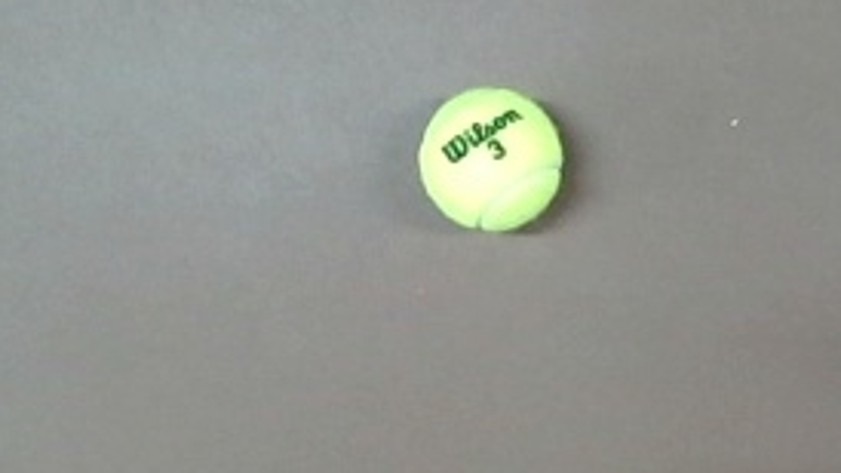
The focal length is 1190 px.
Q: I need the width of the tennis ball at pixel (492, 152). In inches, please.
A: 3 in or so.
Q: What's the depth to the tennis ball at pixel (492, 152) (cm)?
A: Looks like 55 cm.
